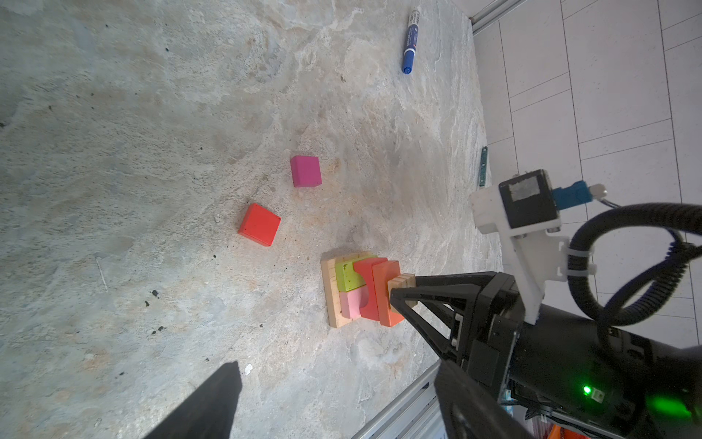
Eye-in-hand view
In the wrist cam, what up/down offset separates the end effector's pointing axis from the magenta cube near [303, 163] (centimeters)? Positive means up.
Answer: 3.1
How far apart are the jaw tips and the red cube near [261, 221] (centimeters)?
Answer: 17.1
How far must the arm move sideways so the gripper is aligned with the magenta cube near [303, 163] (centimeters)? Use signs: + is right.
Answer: -3.6
